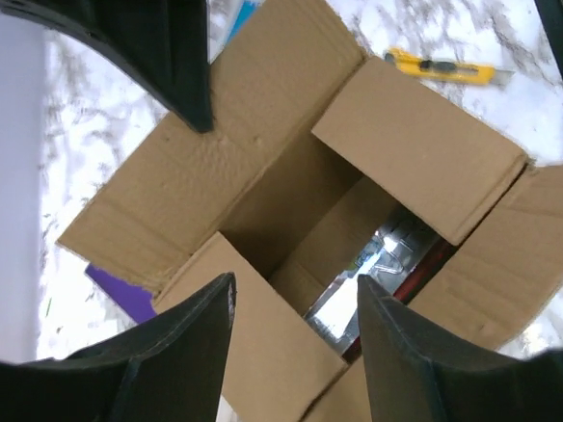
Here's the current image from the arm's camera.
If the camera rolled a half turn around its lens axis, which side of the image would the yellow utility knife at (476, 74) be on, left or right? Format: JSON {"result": "left"}
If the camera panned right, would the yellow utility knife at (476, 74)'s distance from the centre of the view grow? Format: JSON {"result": "no"}
